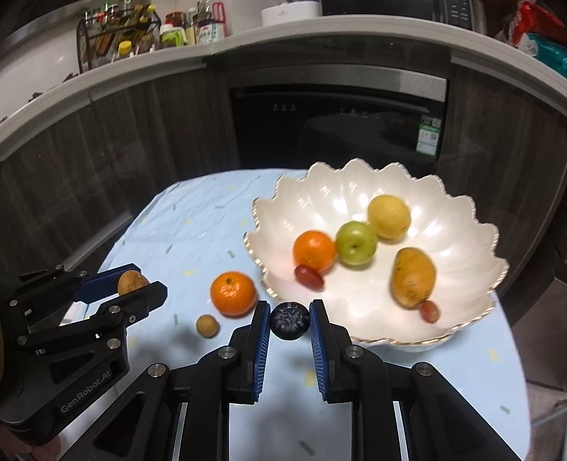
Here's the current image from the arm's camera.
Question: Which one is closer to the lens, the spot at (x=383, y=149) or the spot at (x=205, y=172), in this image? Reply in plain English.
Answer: The spot at (x=383, y=149), it seems.

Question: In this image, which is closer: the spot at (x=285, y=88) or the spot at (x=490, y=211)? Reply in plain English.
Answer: The spot at (x=490, y=211).

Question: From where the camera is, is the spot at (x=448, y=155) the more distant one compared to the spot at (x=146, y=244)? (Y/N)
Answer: Y

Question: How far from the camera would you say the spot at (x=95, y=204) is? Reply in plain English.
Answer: It's about 441 mm away.

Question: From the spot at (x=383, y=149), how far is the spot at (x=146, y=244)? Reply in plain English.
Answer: About 507 mm, straight-line.

